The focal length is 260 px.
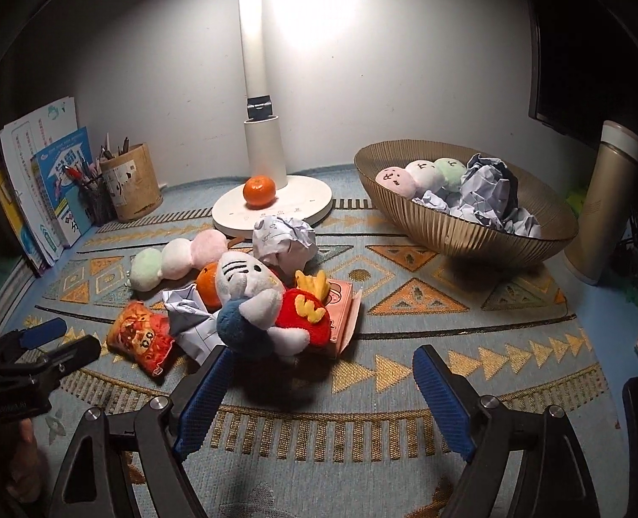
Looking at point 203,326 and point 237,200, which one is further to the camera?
point 237,200

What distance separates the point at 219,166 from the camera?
406 mm

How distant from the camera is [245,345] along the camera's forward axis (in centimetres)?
12.5

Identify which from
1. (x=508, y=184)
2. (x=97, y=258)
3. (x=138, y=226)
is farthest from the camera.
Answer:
(x=138, y=226)

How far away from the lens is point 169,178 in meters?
0.419

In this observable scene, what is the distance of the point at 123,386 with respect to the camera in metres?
0.143

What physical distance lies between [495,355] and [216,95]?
47.5cm

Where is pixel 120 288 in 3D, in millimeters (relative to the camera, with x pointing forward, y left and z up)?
(235, 228, -28)

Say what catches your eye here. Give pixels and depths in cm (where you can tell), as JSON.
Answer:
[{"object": "bowl", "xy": [479, 237], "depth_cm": 16.0}, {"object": "doll", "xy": [255, 300], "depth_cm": 11.6}, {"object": "smooth flask", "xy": [606, 207]}, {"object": "pink box", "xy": [344, 313], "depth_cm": 17.2}, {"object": "woven mat", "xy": [466, 351], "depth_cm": 15.8}]

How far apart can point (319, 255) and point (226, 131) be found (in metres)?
0.279

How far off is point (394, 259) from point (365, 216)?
0.085 metres

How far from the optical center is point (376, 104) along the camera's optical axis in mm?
332

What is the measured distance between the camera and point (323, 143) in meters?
0.377

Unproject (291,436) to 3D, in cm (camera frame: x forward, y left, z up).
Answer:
(12.3, 1.6, -10.1)

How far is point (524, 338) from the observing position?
0.156 m

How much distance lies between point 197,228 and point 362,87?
0.305m

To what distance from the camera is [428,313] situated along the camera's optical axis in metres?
0.189

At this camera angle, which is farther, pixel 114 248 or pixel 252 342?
pixel 114 248
